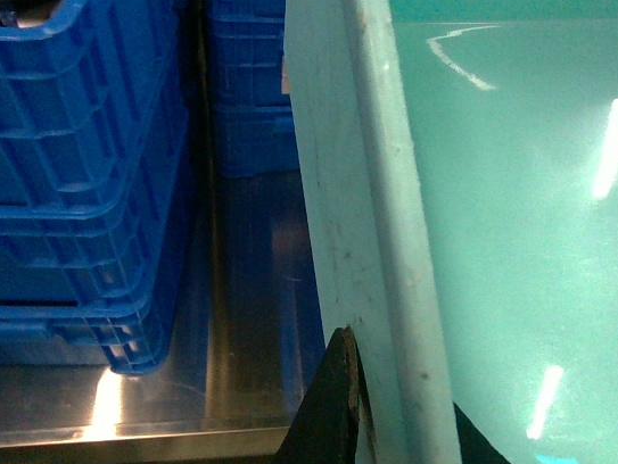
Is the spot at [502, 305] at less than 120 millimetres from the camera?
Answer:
No
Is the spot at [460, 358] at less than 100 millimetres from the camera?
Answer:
No
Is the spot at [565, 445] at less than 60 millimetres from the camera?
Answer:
No
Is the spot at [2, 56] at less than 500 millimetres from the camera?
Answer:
Yes
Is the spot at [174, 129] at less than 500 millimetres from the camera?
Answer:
No
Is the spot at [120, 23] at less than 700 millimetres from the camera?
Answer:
Yes
